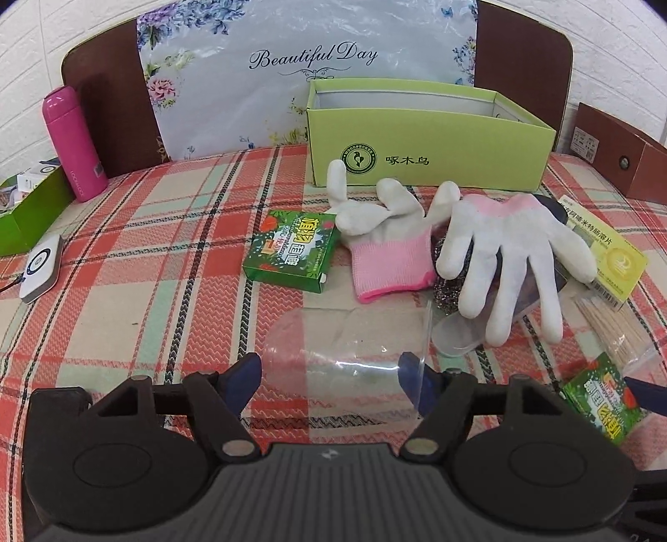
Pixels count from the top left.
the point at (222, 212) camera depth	29.7 centimeters
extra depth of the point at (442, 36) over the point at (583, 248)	14.2 centimeters
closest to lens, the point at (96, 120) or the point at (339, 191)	The point at (339, 191)
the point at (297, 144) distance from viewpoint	41.6 centimeters
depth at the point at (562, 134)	43.0 centimeters
